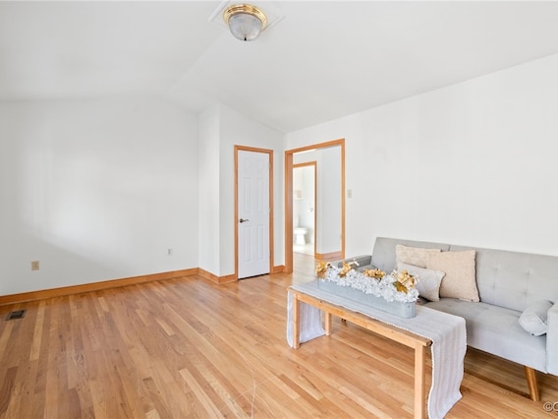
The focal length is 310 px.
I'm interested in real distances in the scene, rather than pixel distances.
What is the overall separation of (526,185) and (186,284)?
403 cm

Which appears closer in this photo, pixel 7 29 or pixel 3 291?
pixel 7 29

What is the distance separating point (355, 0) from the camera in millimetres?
2073

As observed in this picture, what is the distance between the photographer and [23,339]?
269 centimetres

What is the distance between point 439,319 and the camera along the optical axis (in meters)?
1.82

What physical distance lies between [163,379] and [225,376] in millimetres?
405

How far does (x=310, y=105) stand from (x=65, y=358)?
11.4 ft

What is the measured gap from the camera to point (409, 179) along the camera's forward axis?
3.23 metres

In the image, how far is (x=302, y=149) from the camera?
4681 mm

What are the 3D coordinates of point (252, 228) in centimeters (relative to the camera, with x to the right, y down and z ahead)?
(-39, 30, 474)

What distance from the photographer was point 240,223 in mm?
4597

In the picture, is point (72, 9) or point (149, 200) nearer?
point (72, 9)

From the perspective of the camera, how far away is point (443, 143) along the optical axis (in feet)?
9.60

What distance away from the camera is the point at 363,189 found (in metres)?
3.70

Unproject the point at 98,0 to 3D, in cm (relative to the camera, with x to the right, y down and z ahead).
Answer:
(-115, -134, 201)

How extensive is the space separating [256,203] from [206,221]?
0.81 meters

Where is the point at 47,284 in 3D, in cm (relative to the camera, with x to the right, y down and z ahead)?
(-279, 91, 382)

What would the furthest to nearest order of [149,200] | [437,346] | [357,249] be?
[149,200]
[357,249]
[437,346]

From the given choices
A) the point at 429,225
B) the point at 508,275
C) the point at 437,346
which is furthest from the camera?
the point at 429,225

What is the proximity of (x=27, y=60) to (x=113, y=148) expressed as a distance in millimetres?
1645

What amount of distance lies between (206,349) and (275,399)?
0.84m

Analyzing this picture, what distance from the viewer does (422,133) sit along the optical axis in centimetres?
310

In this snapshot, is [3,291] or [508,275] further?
[3,291]
